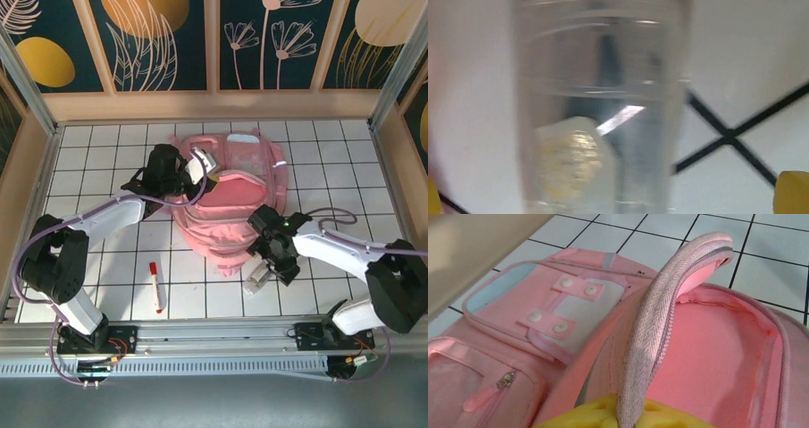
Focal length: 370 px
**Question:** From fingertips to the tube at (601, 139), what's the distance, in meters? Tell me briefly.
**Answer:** Estimated at 0.018 metres.

